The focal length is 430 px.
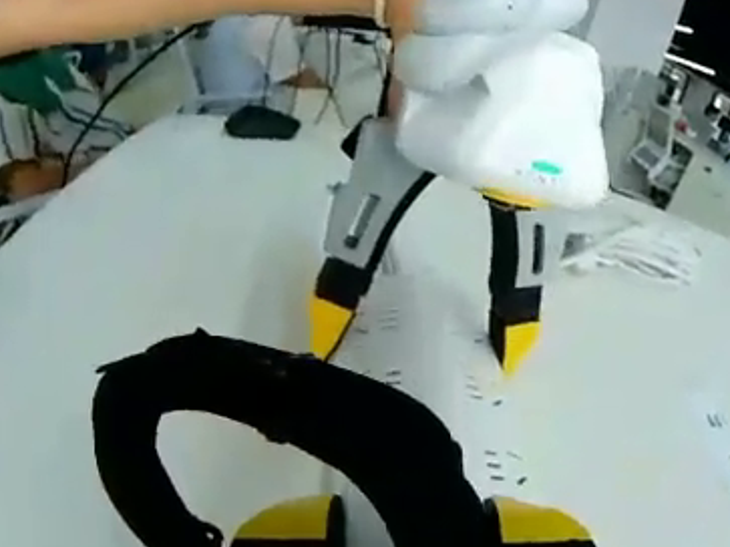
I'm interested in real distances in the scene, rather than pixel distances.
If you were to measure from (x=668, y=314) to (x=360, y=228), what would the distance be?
346 millimetres

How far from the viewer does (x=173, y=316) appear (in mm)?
249

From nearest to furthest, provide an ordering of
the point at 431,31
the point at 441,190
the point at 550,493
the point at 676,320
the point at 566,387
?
the point at 431,31
the point at 550,493
the point at 566,387
the point at 676,320
the point at 441,190

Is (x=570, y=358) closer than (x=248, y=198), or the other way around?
(x=570, y=358)

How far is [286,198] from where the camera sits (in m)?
0.40

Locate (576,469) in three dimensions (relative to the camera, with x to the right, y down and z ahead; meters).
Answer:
(0.115, 0.107, 0.196)

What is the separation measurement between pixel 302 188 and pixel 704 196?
2.70m

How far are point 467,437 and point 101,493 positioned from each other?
0.17 metres

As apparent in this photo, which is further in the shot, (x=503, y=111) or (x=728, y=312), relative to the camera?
(x=728, y=312)

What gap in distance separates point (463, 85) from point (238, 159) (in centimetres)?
37.0

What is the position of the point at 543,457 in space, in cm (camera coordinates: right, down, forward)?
(9.6, 9.9, 20.0)

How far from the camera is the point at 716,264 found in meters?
0.50

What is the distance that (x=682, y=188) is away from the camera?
2211 mm

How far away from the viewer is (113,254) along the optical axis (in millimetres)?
290

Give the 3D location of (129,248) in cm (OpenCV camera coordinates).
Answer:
(-18.6, -2.4, 29.9)

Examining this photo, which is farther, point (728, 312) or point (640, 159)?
point (640, 159)

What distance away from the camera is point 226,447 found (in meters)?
0.18

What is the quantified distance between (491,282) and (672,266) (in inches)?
13.00

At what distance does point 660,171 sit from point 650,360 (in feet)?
10.03

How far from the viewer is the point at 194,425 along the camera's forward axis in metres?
0.19

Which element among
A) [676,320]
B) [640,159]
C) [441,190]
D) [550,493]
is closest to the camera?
[550,493]

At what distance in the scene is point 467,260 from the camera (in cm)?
35.7

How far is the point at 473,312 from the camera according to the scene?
9.96 inches
